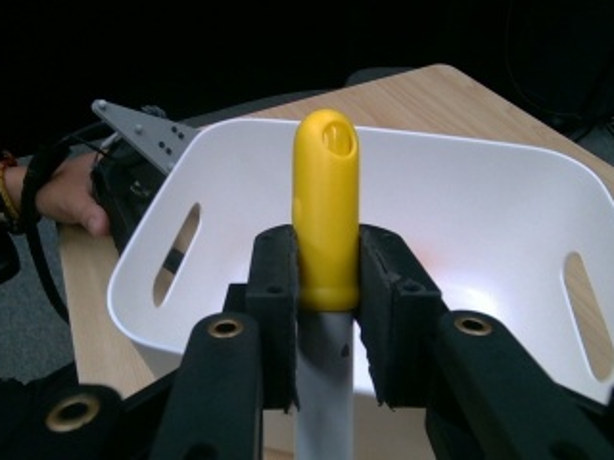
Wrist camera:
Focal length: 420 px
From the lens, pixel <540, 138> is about 0.537 m away.
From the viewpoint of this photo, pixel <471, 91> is 0.615 m away.
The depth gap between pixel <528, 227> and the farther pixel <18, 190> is 0.055 m.
